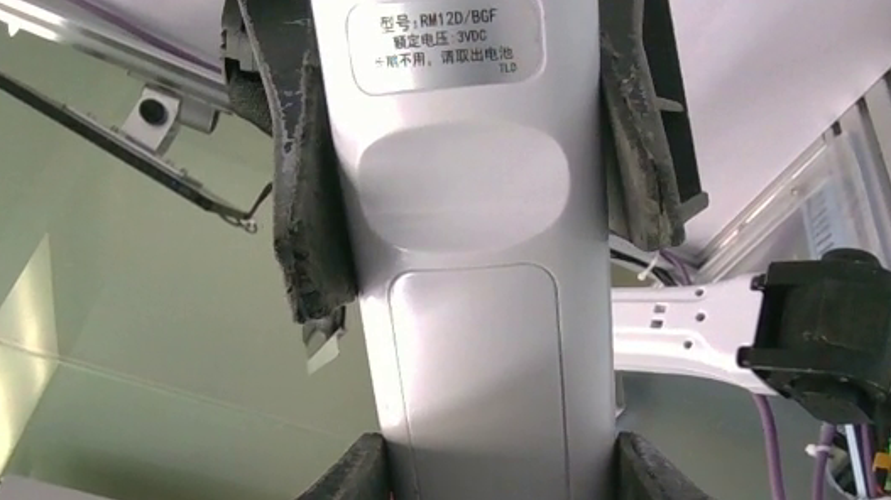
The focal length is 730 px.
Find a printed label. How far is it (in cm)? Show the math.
Position in the image: (445, 43)
Endpoints: (348, 52), (542, 32)
Span in pixels = √((542 − 348)² + (52 − 32)²) = 195 px
True span ≈ 2.9 cm
Depth = focal length × true span ÷ span in pixels = 730 × 2.9 ÷ 195 = 10.9 cm
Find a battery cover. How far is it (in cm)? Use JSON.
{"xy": [479, 407], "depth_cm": 12.6}
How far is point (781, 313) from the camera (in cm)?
41.2
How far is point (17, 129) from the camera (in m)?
1.064
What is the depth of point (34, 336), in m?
1.431
